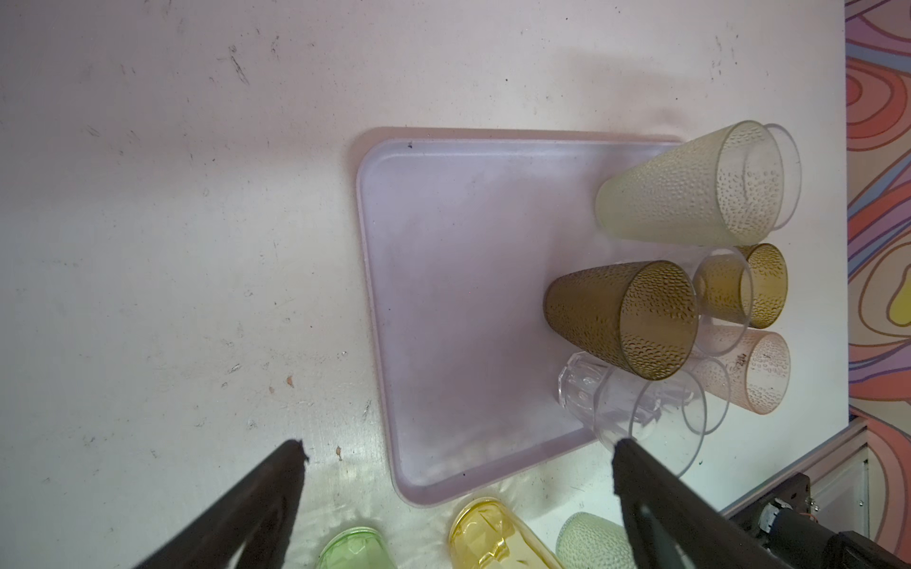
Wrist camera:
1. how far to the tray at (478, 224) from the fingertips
19.9 cm
